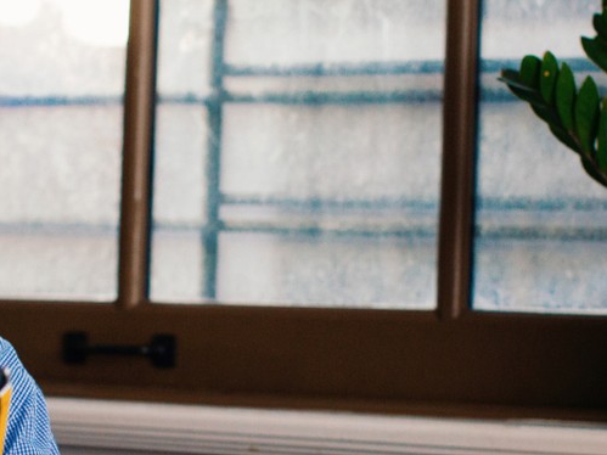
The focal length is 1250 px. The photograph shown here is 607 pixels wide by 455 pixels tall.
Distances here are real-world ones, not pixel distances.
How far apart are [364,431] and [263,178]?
0.43m

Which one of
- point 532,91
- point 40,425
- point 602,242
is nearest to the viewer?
point 40,425

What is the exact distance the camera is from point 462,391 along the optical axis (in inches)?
59.9

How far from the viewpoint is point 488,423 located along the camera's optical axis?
137cm

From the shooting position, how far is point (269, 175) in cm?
165

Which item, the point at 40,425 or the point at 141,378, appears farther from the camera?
the point at 141,378

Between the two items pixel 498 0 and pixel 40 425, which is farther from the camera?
pixel 498 0

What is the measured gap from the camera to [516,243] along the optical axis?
1561 millimetres

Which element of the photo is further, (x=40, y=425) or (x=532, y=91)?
(x=532, y=91)

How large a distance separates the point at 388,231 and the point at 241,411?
324 millimetres

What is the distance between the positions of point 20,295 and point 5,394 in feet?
3.34

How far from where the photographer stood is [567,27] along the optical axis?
1.57 m

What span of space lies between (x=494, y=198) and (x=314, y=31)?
32 centimetres

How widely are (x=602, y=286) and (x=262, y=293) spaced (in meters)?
0.43

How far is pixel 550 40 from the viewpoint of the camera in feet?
5.16

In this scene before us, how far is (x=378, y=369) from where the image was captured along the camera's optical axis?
1.55 m

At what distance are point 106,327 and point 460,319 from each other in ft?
1.53

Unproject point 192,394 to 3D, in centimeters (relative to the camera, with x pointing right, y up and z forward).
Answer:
(-14, -21, 159)

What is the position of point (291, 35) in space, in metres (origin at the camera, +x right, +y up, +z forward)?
(-0.02, 0.25, 1.65)

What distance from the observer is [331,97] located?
1.63 metres

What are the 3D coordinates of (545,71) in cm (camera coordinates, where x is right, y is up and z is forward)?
(24, 16, 128)

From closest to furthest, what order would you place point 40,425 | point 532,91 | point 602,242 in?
point 40,425 < point 532,91 < point 602,242

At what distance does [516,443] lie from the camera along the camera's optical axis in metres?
1.30
